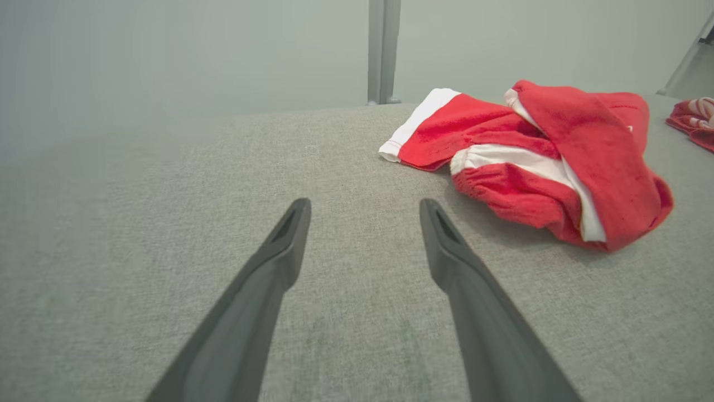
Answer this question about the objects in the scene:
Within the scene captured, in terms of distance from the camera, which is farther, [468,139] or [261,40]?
[261,40]

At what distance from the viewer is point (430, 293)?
0.531ft

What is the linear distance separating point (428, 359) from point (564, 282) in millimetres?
102

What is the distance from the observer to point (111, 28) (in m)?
0.500

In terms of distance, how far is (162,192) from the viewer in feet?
0.755

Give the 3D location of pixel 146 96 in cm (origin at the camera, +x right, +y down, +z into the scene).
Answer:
(-46.5, -21.1, 59.0)

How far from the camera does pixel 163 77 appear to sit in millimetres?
574

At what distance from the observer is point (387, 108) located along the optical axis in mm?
374

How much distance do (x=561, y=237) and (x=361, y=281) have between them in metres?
0.139

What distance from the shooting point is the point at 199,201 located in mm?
220

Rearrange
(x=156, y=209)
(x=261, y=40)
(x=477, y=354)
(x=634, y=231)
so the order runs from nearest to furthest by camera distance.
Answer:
1. (x=477, y=354)
2. (x=634, y=231)
3. (x=156, y=209)
4. (x=261, y=40)

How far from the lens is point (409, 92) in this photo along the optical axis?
0.721m

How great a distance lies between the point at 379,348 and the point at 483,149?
0.143 meters

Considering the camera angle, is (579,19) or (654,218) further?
(579,19)

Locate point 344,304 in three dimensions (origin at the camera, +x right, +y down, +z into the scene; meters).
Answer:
(-0.007, 0.065, 0.158)

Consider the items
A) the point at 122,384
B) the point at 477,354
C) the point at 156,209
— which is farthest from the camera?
the point at 156,209

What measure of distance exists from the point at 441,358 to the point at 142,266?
192mm

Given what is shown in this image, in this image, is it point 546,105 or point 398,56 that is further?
point 398,56

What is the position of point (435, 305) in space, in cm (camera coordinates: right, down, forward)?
(4.6, 6.6, 15.7)

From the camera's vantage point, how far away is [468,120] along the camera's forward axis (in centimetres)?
25.3

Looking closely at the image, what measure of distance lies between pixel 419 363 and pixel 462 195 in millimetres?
132

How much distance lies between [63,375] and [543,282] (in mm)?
274

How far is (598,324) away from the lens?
0.149 m
